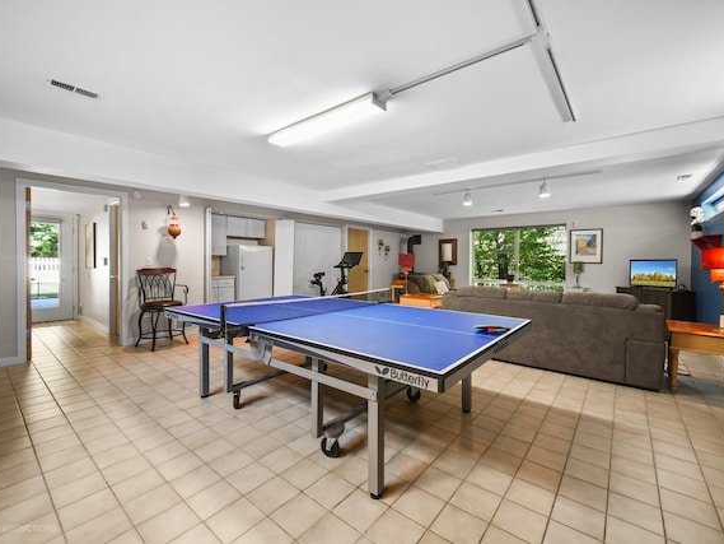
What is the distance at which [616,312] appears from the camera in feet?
10.7

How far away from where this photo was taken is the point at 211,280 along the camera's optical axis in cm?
576

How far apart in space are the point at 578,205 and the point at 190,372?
7.95m

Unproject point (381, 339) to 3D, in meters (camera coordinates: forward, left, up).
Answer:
(1.97, -0.12, -0.40)

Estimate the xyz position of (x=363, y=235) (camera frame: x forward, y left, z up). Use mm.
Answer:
(8892, -41, 1000)

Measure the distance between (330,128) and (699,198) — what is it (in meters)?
6.99

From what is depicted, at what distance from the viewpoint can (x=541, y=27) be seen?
5.85 ft

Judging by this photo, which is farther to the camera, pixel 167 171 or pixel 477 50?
pixel 167 171

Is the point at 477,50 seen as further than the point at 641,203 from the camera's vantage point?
No

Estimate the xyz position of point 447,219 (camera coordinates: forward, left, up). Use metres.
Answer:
(9.70, -2.54, 1.55)

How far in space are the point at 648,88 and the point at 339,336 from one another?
2.88 metres

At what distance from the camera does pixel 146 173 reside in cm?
408

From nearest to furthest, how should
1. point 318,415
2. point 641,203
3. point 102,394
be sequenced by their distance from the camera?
point 318,415 < point 102,394 < point 641,203

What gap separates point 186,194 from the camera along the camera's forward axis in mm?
4573

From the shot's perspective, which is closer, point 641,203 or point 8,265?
point 8,265

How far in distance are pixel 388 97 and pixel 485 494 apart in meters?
2.73

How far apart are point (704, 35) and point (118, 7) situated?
3.20 meters

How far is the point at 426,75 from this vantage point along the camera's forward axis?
231 cm

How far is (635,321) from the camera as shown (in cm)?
317

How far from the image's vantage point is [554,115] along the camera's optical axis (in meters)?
2.86

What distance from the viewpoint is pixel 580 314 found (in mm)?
3432

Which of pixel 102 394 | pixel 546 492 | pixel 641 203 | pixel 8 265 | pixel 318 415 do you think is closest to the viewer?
pixel 546 492

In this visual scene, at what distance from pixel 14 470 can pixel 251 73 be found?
9.51 ft
